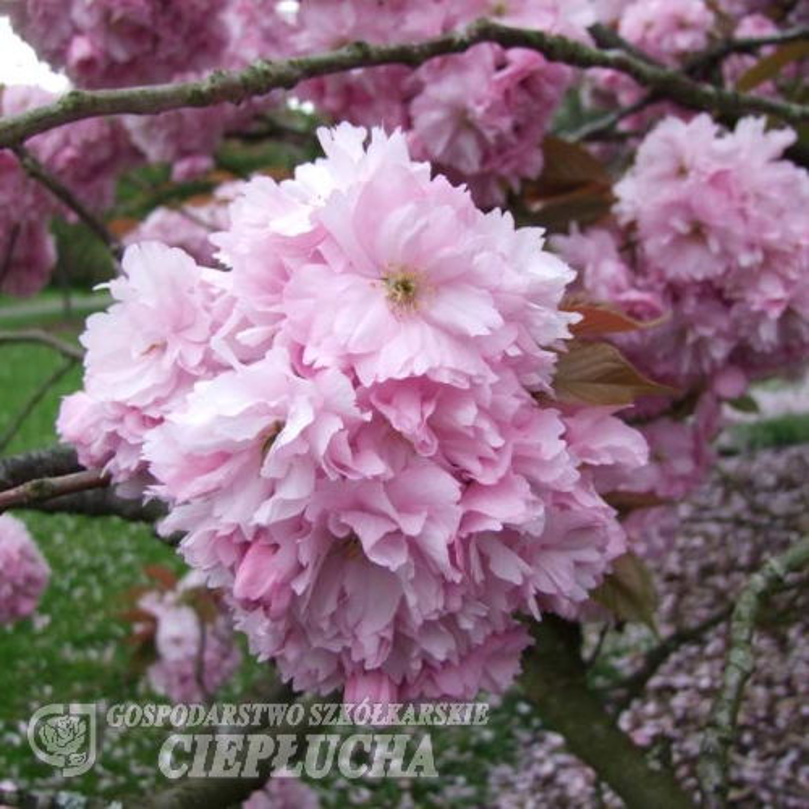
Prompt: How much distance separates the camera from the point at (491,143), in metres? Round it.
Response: Around 0.63 m.

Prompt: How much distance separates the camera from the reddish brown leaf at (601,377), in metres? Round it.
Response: Around 0.44 m.

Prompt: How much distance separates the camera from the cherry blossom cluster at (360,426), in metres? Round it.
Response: Around 0.40 m.

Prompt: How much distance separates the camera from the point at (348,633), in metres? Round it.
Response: Around 0.41 m.

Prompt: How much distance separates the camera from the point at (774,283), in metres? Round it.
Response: Around 0.60 m.

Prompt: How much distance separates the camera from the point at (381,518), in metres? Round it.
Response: Around 0.39 m.

